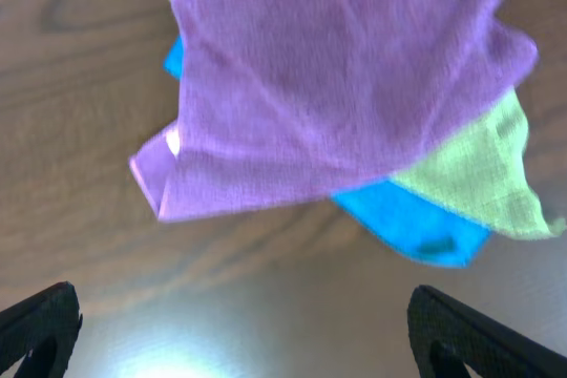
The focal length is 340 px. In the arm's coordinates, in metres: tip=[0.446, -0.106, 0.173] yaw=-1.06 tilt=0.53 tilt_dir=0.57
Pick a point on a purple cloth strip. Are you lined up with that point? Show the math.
Purple cloth strip: at (332, 85)
Going straight down, the gripper lands at: (248, 253)
Gap right in the picture ≈ 0.064 m
Gap up in the picture ≈ 0.129 m
Picture right, in the arm's axes = (cos(yaw), sin(yaw)) = (cos(-1.06), sin(-1.06)) = (0.489, -0.872)
Picture up, in the arm's axes = (-sin(yaw), cos(yaw)) = (0.872, 0.489)
Move = gap right × picture right + gap up × picture up = 0.064 × (0.489, -0.872) + 0.129 × (0.872, 0.489) = (0.144, 0.007) m
Goal = tip + move = (0.446, -0.106) + (0.144, 0.007) = (0.590, -0.099) m
Length of the move = √(0.144² + 0.007²) = 0.144 m
Lined up (within 0.02 m)? 0.144 ≥ 0.02, so no
